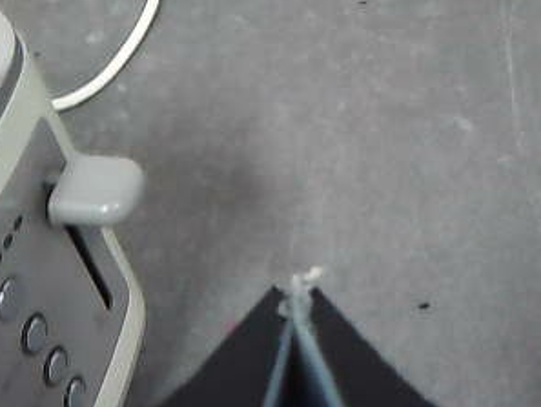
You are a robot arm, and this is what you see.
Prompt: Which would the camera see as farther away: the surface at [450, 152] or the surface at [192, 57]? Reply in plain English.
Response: The surface at [192, 57] is the more distant one.

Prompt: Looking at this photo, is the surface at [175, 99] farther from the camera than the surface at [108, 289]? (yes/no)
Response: Yes.

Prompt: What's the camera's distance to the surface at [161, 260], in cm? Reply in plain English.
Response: Maybe 42.8 cm.

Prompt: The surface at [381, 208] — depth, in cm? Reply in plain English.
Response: About 42.5 cm.

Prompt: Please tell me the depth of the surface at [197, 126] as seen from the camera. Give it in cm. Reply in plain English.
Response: 48.7 cm, roughly.

